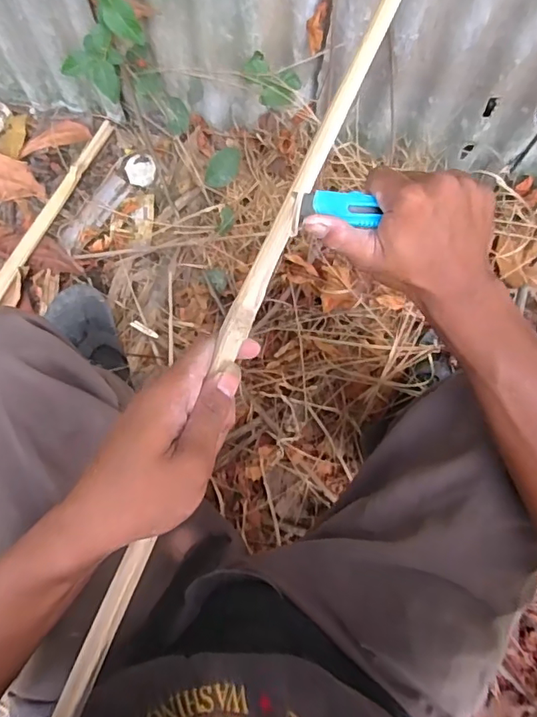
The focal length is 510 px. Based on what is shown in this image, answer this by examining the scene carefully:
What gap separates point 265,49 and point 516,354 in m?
0.647

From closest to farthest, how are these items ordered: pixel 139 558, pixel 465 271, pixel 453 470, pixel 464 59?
pixel 139 558 → pixel 465 271 → pixel 453 470 → pixel 464 59

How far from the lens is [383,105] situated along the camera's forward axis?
76.1 cm

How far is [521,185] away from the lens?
0.862 meters

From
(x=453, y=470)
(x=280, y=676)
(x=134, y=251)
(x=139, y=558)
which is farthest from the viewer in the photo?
(x=134, y=251)

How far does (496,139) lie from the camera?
0.815 meters

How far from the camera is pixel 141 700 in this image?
1.308 ft

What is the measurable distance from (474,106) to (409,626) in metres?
0.713

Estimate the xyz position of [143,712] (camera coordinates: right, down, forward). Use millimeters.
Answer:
(-90, 248, 395)

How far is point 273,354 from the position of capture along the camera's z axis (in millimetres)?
827

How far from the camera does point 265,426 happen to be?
78.8 centimetres

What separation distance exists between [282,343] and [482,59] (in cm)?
50.0

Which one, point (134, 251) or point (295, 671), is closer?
point (295, 671)

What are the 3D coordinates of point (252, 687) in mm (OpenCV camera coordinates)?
(-12, 223, 383)

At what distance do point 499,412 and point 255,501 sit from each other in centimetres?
51.2

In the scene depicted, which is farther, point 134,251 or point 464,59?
point 134,251

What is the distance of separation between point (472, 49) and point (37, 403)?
70.1 cm

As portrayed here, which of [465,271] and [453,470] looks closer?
[465,271]

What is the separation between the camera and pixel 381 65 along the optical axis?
70.7cm

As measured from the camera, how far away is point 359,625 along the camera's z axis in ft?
1.518

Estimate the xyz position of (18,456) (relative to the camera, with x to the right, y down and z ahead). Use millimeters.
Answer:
(-187, 71, 387)

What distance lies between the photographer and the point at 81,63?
0.686 m
